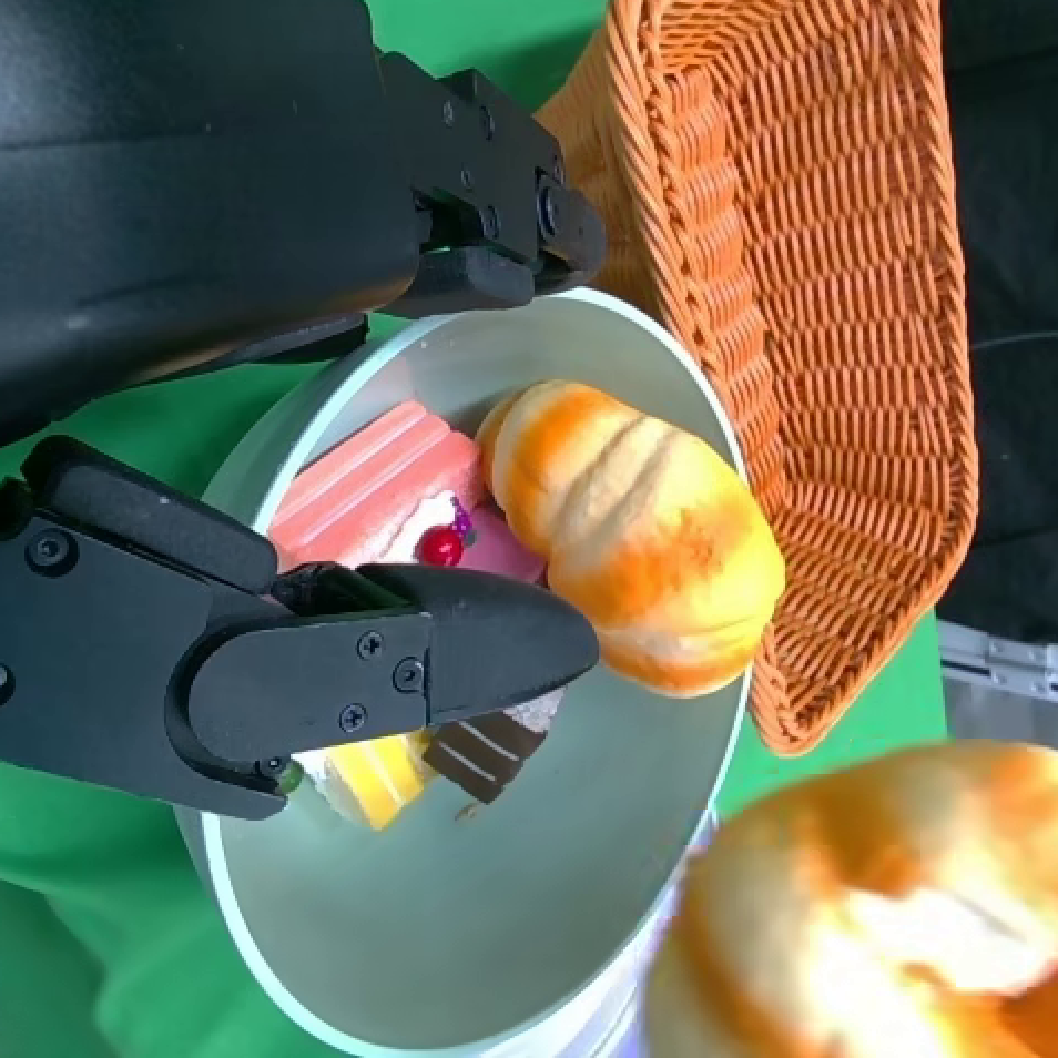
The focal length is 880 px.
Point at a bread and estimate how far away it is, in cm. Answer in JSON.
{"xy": [648, 531], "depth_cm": 22.0}
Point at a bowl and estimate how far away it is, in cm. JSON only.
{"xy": [455, 930], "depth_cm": 26.3}
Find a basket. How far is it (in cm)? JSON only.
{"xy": [757, 138], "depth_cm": 38.2}
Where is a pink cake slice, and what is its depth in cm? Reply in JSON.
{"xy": [347, 504], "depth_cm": 23.7}
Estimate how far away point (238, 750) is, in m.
0.110
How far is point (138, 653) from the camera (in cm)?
10.2
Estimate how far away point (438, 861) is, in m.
0.281
